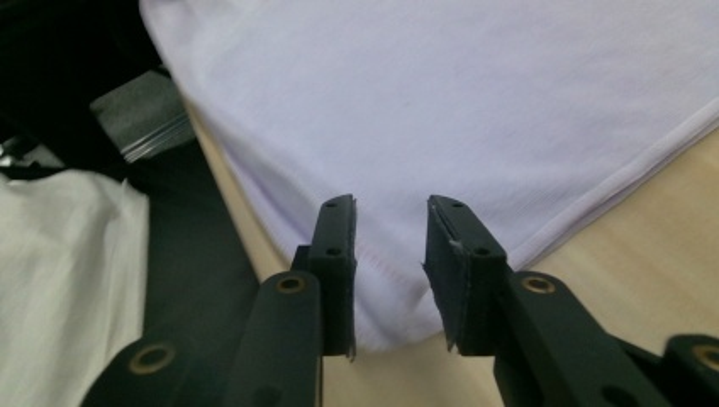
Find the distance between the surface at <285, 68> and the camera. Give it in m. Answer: The depth is 0.265 meters.
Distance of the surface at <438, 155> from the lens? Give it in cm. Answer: The depth is 19.8 centimeters.
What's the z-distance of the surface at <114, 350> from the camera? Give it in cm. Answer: Maybe 22.0 centimeters.
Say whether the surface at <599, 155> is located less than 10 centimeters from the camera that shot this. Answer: No.
